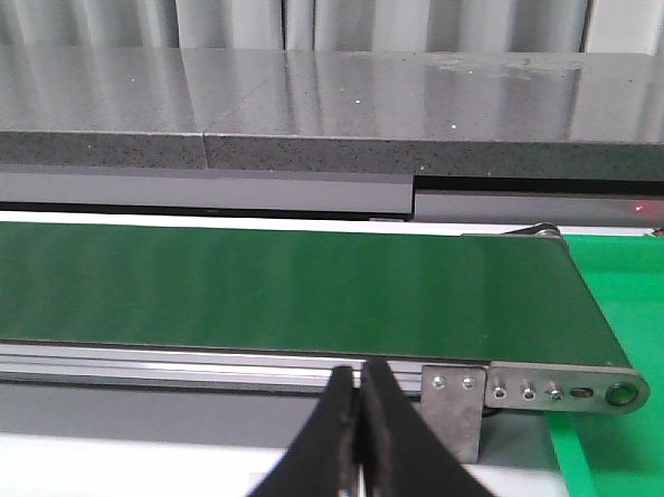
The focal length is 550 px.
### In image space from the wrist cam, does the gripper go up or down toward the green tray at (639, 469)?
Down

### How far forward until the jaws are level with the green tray at (639, 469)?
5.9 inches

### can u tell if the green tray at (639, 469) is left or right of gripper
Right

